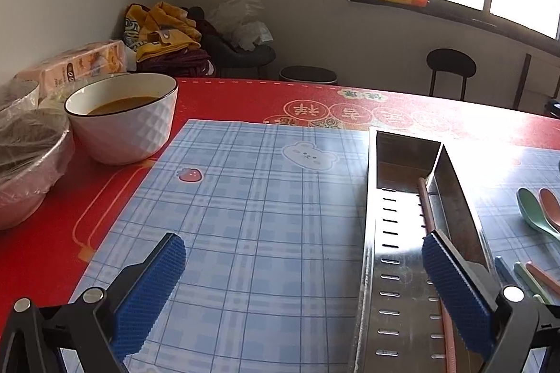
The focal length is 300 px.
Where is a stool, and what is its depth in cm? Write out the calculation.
Pixel: (292, 73)
Endpoints: (280, 72), (336, 77)
Size in the image = √((336 − 280)² + (77 − 72)²) = 56 px
True size ≈ 22.8 cm
Depth = focal length × true size / size in the image = 300 × 22.8 / 56 = 122.1 cm
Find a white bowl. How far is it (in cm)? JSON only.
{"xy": [127, 136], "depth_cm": 26.7}
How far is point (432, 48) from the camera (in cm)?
121.1
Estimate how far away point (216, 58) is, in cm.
91.9
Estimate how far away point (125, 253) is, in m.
0.191
